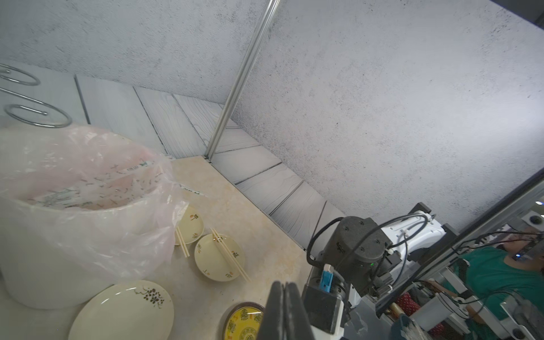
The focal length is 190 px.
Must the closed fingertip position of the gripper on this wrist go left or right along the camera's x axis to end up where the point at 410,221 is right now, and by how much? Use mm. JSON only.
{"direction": "right", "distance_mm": 258}

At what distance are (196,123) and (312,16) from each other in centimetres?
57.0

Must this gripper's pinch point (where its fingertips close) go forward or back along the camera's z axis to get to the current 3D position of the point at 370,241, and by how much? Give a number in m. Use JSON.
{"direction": "forward", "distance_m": 0.124}

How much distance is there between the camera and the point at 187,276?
47.7cm

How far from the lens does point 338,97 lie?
700mm

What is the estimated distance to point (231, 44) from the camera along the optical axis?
26.69 inches

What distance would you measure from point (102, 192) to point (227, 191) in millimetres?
509

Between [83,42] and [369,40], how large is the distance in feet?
2.479

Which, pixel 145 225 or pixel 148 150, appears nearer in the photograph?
pixel 145 225

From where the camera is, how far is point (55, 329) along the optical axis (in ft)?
1.000

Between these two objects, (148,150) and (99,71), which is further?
(99,71)

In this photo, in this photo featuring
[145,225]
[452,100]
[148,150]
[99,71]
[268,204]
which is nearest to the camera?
[145,225]

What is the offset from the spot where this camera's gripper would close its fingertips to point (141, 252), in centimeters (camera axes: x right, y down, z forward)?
(-19.7, 4.6, 17.5)

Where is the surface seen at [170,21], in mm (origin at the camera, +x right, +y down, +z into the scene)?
(-277, -381, 487)

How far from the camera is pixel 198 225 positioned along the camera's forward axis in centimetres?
59.7

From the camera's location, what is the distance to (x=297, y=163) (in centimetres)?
82.1

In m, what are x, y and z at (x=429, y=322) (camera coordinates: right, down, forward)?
(0.580, 0.513, 0.728)

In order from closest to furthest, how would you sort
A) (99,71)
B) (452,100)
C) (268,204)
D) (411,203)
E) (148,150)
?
(148,150), (99,71), (452,100), (411,203), (268,204)

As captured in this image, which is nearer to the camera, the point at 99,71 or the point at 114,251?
the point at 114,251

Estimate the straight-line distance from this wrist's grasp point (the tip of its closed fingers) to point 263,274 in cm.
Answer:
56.6

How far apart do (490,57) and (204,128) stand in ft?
3.180

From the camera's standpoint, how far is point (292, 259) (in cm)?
73.9

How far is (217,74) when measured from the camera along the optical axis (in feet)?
2.347

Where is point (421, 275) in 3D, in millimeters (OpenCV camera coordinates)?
(519, 323, 689)

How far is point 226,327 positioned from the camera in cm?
43.4

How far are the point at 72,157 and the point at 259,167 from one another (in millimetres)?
625

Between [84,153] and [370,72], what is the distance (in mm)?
775
